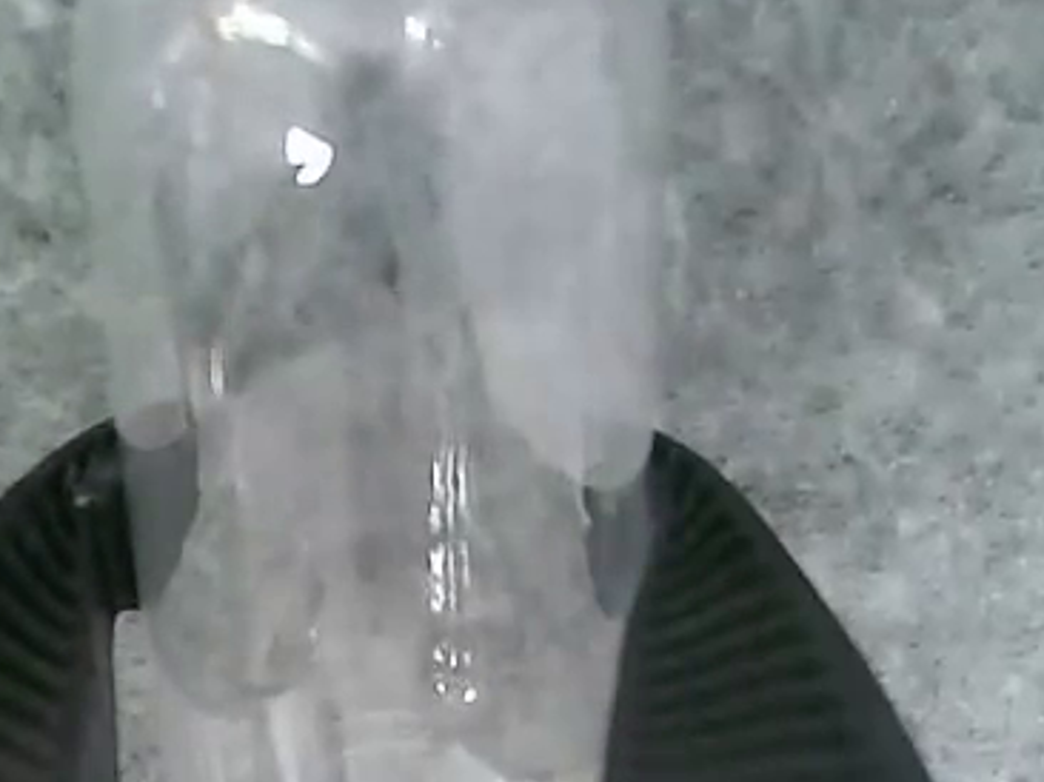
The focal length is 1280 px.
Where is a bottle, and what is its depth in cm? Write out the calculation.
Pixel: (369, 75)
Endpoints: (95, 245), (657, 245)
Apparent size = 657 − 95 = 562 px
Physical size ≈ 5.2 cm
Distance = focal length × physical size / apparent size = 1280 × 5.2 / 562 = 11.8 cm
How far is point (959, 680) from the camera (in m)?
0.15
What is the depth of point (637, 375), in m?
0.12
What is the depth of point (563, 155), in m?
0.12
